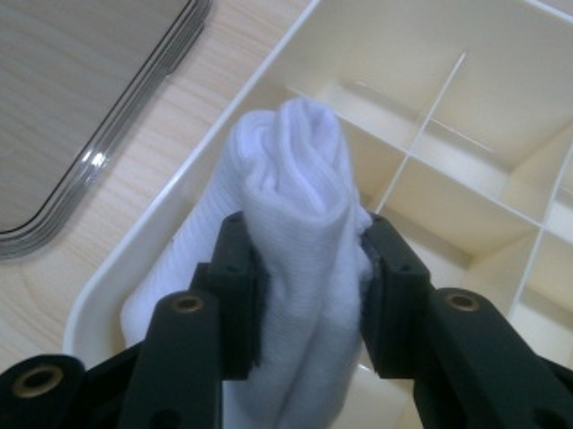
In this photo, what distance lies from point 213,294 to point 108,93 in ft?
0.60

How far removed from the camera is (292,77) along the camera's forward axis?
16.4 cm

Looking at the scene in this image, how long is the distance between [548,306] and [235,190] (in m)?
0.17

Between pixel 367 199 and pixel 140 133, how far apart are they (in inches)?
4.88

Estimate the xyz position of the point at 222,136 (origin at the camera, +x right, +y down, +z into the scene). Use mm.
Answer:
(-22, -26, 131)

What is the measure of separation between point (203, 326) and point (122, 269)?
0.214 ft

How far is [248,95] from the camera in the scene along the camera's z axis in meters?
0.13

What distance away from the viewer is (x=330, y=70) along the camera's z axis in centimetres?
20.9

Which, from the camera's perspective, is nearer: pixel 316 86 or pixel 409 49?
pixel 409 49

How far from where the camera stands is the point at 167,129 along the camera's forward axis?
0.21 metres

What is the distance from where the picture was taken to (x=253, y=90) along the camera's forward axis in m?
0.14

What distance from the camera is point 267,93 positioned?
14.9 centimetres

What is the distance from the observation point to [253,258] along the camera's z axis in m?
0.08

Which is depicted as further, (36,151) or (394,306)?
(36,151)

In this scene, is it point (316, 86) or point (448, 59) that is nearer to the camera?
point (448, 59)

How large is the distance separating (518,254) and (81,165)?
7.98 inches

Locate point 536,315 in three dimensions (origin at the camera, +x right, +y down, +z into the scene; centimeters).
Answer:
(11.4, 4.7, 18.4)

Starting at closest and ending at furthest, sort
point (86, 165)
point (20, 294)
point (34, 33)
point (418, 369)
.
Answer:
point (418, 369), point (20, 294), point (86, 165), point (34, 33)

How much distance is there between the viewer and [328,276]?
3.21 inches

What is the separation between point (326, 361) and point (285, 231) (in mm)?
32

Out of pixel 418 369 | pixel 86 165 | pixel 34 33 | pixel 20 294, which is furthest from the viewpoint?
pixel 34 33

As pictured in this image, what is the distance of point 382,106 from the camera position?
0.712 feet

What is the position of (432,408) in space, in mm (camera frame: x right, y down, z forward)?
(25, 34, 68)
